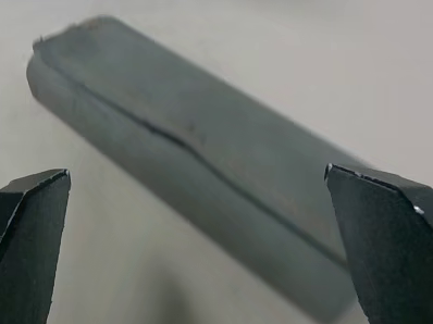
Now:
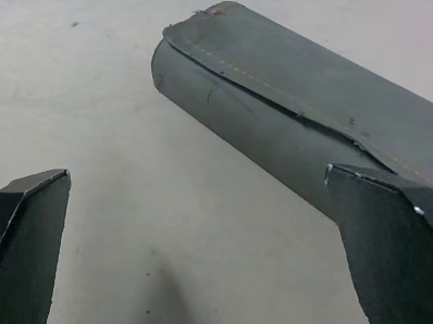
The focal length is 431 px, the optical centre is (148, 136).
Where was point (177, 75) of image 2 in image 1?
[48, 86]
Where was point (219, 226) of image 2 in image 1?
[78, 229]
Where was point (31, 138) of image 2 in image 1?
out of view
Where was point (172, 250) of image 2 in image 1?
hidden
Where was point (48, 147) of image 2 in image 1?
out of view
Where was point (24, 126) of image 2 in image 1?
out of view
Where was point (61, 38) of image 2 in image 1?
out of view
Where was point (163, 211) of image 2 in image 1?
hidden
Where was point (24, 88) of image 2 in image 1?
out of view
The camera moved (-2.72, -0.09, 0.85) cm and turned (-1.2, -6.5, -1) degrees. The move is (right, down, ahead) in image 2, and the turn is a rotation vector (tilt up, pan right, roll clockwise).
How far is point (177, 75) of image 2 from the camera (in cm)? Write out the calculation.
In image 1: (48, 86)
Lens distortion: small
Without the rotation = (48, 86) rotated by (1.2, 6.5, 1) degrees = (99, 77)
Disparity in x = 99 - 177 = -78 px
Pixels from centre = 99 - 148 = -49 px
Depth = (focal length * move right - pixels from centre * move ahead) / disparity = (431 * (-2.72) - (-49) * 0.85) / (-78) = (-1172.32 - (-41.65)) / (-78) = -1130.67 / (-78) = 14.5 cm
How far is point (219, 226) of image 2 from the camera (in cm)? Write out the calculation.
In image 1: (78, 229)
Lens distortion: small
Without the rotation = (78, 229) rotated by (1.2, 6.5, 1) degrees = (126, 218)
Disparity in x = 126 - 219 = -93 px
Pixels from centre = 126 - 148 = -22 px
Depth = (focal length * move right - pixels from centre * move ahead) / disparity = (431 * (-2.72) - (-22) * 0.85) / (-93) = (-1172.32 - (-18.7)) / (-93) = -1153.62 / (-93) = 12.4 cm
